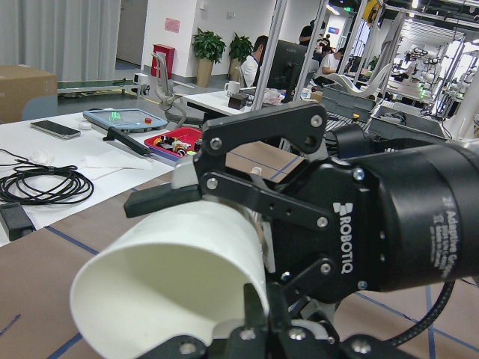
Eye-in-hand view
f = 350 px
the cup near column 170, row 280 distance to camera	0.18 meters.
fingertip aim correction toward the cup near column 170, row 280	Left: 0.05 meters, then up: 0.00 meters.
